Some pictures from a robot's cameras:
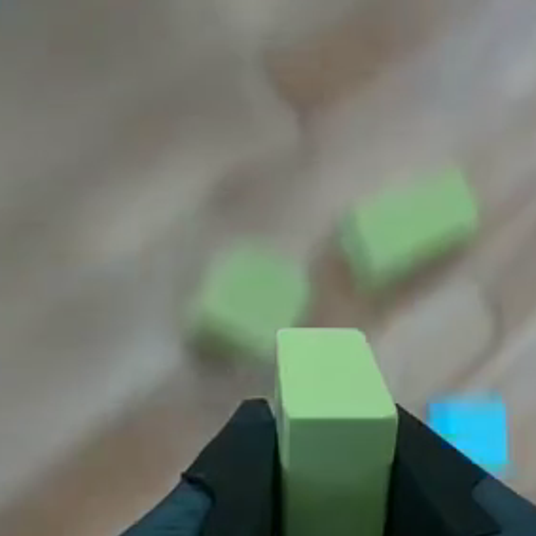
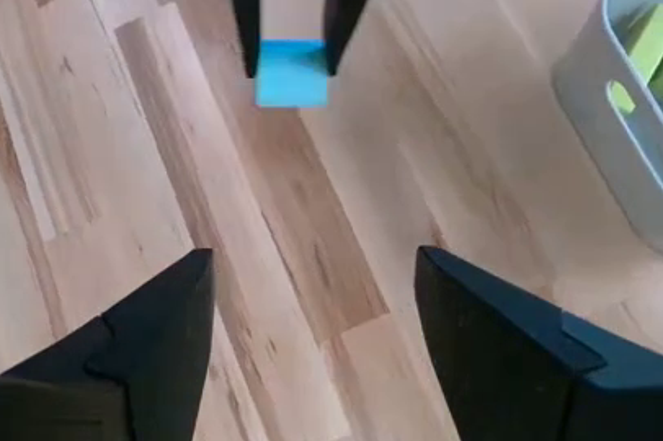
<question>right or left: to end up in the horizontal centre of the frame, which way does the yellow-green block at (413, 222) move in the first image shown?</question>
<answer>left</answer>
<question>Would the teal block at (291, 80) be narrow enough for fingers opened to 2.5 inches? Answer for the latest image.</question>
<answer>yes</answer>
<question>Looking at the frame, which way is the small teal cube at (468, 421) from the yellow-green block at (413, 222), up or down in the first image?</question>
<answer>down</answer>
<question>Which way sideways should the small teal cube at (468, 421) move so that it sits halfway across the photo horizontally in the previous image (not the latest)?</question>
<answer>left</answer>
